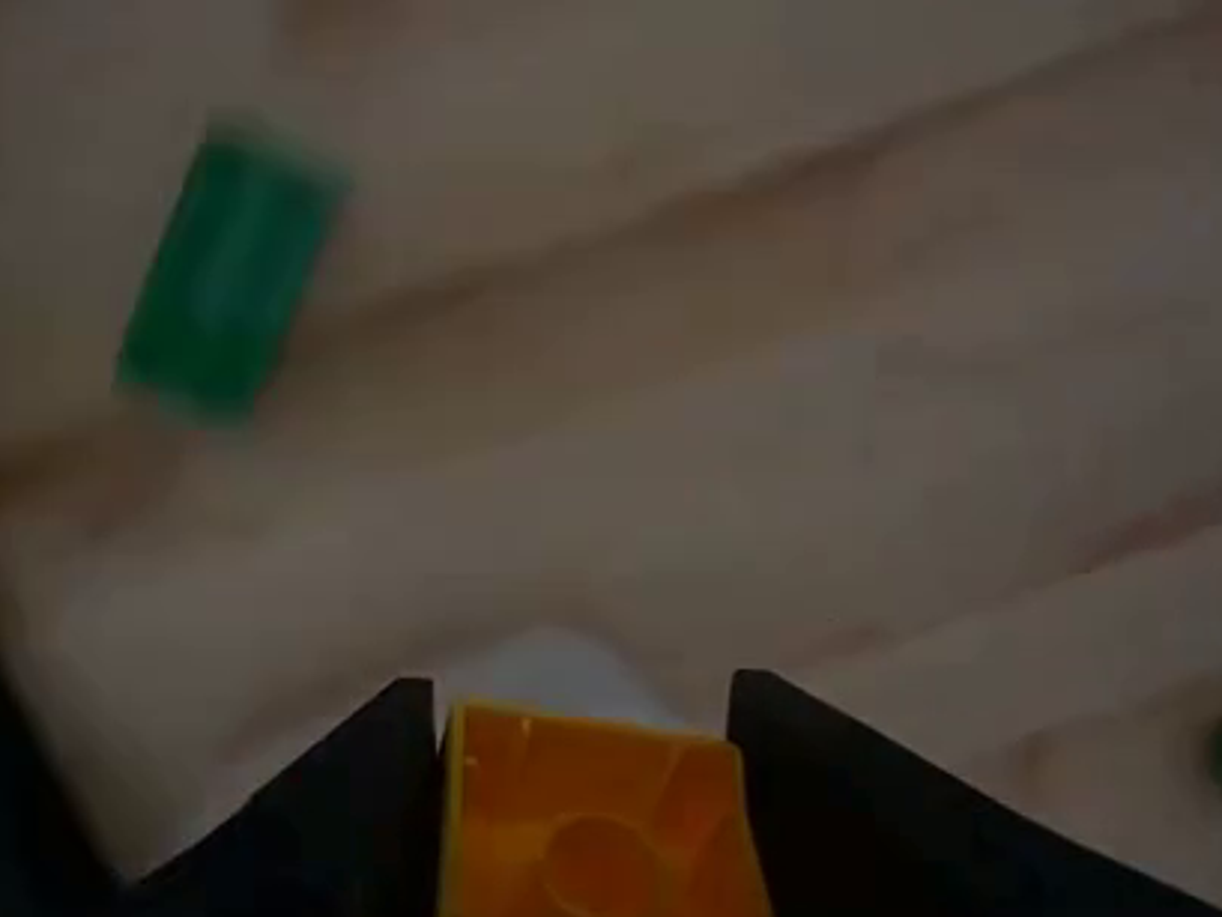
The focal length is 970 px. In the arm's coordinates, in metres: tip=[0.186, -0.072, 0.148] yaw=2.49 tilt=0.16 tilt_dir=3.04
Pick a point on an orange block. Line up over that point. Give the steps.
Orange block: at (593, 882)
Where the gripper would land: (588, 714)
Gap right in the image: about -0.004 m
Gap up in the image: about -0.006 m
Image right, in the arm's axes = (cos(yaw), sin(yaw)) = (cos(2.49), sin(2.49)) = (-0.795, 0.606)
Image up, in the arm's axes = (-sin(yaw), cos(yaw)) = (-0.606, -0.795)
Move = gap right * image right + gap up * image up = -0.004 * (-0.795, 0.606) + (-0.006) * (-0.606, -0.795) = (0.007, 0.002) m
New position = tip + move = (0.186, -0.072) + (0.007, 0.002) = (0.193, -0.070) m
Length of the move = sqrt(0.007^2 + 0.002^2) = 0.007 m
Lined up before the move (within 0.02 m)? 0.007 < 0.02, so yes
